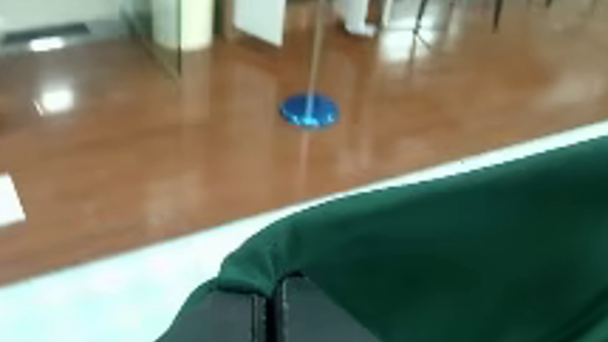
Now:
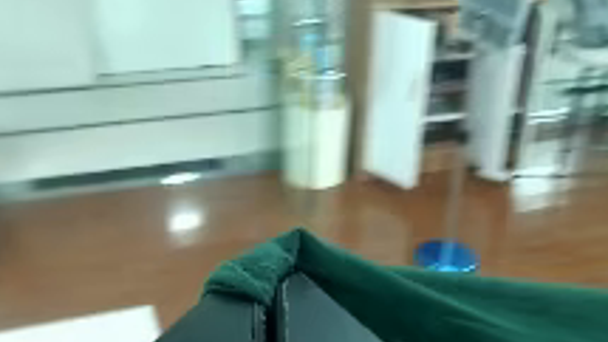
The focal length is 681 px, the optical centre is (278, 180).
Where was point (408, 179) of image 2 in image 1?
[277, 36]
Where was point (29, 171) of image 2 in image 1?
out of view
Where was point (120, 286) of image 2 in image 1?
out of view
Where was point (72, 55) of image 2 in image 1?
out of view
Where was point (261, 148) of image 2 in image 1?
[127, 10]
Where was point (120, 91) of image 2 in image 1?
out of view
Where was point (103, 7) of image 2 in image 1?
out of view
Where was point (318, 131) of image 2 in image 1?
out of view
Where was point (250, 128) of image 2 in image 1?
out of view
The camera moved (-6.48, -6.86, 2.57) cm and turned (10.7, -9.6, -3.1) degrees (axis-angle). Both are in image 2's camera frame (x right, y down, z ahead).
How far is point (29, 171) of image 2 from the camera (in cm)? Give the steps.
Match in image 1: out of view, so can't triangulate
Estimated depth ≈ 375.4 cm
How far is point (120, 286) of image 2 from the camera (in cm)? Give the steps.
Match in image 1: out of view, so can't triangulate
Estimated depth ≈ 308.2 cm
